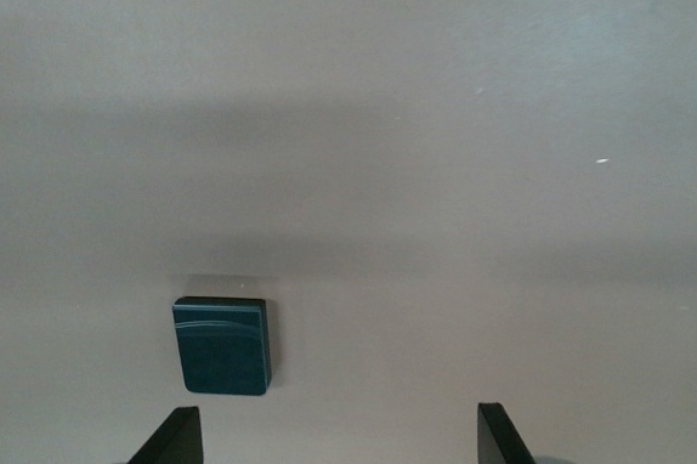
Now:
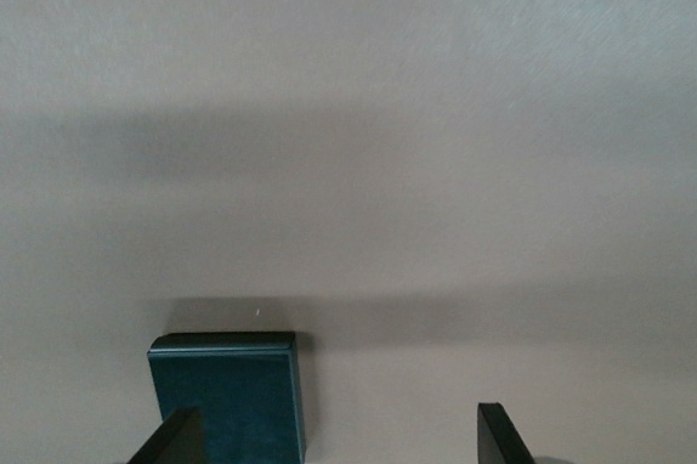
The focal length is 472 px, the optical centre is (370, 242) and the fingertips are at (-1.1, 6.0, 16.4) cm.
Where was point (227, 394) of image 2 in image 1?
[221, 335]
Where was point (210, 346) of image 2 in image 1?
[213, 304]
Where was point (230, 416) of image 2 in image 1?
[221, 349]
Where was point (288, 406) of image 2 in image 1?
[259, 346]
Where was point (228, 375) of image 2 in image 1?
[222, 323]
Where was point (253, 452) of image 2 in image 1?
[234, 375]
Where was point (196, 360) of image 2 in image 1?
[203, 311]
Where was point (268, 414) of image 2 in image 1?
[246, 350]
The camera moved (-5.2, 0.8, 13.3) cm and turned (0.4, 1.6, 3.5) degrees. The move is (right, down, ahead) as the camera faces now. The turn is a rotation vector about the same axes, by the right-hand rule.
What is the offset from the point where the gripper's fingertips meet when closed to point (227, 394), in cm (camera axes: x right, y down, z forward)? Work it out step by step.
Same point in image 1: (221, 335)
Lens distortion: small
Without the rotation = (221, 335) rotated by (-0.4, -1.6, -3.5) degrees = (212, 349)
Shift in y = 349 - 394 = -45 px
Pixels from centre = 349 - 242 = 107 px
Depth = (focal length * move down - pixels from centre * move ahead) / shift = (472 * 0.8 - 107 * 13.3) / (-45) = (377.6 - 1423.1) / (-45) = -1045.5 / (-45) = 23.2 cm
Right of the camera = (x - centre x) * depth / focal length = (227 - 370) * 23.2 / 472 = -7.0 cm
Down from the camera = (y - centre y) * depth / focal length = (394 - 242) * 23.2 / 472 = 7.5 cm
From the fingertips = (right, down, depth) - fingertips = (-7.0, 7.5, 23.2) - (-1.1, 6.0, 16.4) = (-5.9, 1.5, 6.8) cm
Between the fingers? no
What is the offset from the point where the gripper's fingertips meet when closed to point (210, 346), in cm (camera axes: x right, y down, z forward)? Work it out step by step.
Same point in image 1: (213, 304)
Lens distortion: small
Without the rotation = (213, 304) rotated by (-0.4, -1.6, -3.5) degrees = (202, 318)
Shift in y = 318 - 346 = -28 px
Pixels from centre = 318 - 242 = 76 px
Depth = (focal length * move down - pixels from centre * move ahead) / shift = (472 * 0.8 - 76 * 13.3) / (-28) = (377.6 - 1010.8) / (-28) = -633.2 / (-28) = 22.6 cm
Right of the camera = (x - centre x) * depth / focal length = (210 - 370) * 22.6 / 472 = -7.7 cm
Down from the camera = (y - centre y) * depth / focal length = (346 - 242) * 22.6 / 472 = 5.0 cm
From the fingertips = (right, down, depth) - fingertips = (-7.7, 5.0, 22.6) - (-1.1, 6.0, 16.4) = (-6.6, -1.0, 6.2) cm
Between the fingers? no
